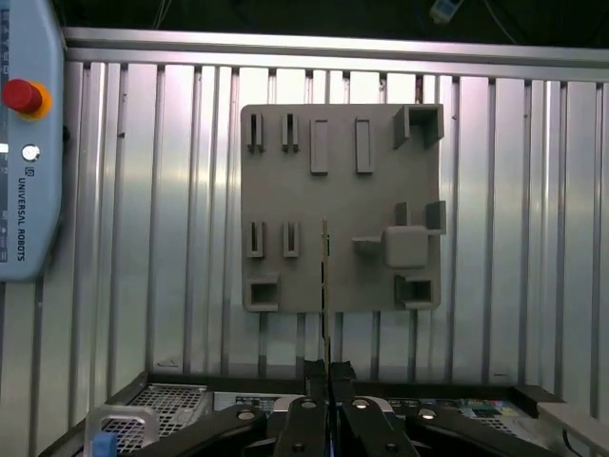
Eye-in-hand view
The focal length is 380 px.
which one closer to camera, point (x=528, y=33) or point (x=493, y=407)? Point (x=493, y=407) is nearer the lens.
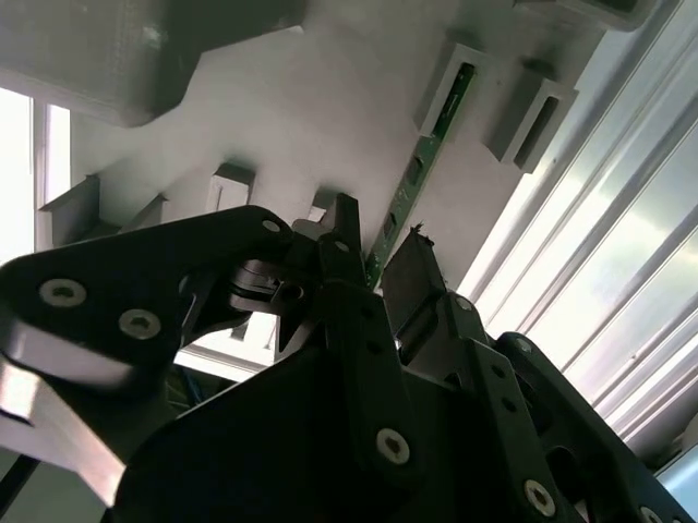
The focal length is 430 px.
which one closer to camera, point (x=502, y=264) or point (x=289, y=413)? Point (x=289, y=413) is nearer the lens.
